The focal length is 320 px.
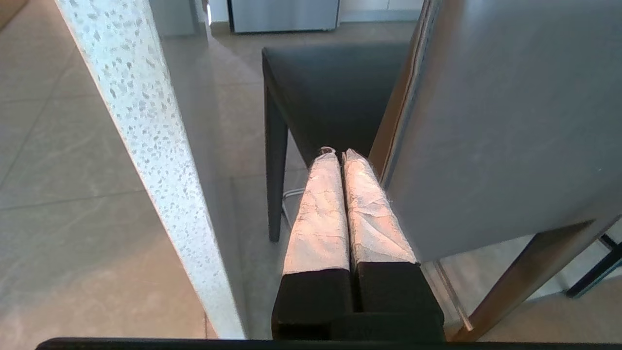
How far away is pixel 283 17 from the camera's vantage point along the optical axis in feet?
5.827

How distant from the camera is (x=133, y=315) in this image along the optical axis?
29.58 inches

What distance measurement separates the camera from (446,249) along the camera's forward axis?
305mm

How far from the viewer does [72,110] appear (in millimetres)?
1270

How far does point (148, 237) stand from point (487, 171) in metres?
0.921

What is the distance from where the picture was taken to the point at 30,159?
1066mm

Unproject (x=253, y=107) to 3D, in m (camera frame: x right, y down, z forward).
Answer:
(-0.257, -0.308, 1.388)

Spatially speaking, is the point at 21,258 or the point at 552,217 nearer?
the point at 552,217

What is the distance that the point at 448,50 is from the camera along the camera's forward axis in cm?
13.5

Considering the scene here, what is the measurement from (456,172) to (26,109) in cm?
164.0

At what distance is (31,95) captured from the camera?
1318 millimetres

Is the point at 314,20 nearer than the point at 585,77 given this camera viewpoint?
No

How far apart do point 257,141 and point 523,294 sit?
0.972m

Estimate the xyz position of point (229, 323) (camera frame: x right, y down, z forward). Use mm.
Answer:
(-118, 206, 446)

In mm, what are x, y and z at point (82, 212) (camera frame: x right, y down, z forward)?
(-690, 105, 938)

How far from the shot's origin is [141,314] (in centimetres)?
75.3

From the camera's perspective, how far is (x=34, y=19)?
180.1 cm

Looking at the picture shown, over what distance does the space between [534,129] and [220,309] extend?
38.5 centimetres

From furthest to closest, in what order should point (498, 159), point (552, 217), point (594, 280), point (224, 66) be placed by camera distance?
point (224, 66)
point (594, 280)
point (552, 217)
point (498, 159)

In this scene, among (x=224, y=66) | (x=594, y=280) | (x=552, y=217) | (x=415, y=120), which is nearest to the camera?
(x=415, y=120)

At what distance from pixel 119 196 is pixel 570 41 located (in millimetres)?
1125

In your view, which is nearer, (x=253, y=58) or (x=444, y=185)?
(x=444, y=185)

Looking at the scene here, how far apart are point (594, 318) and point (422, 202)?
1.004 m
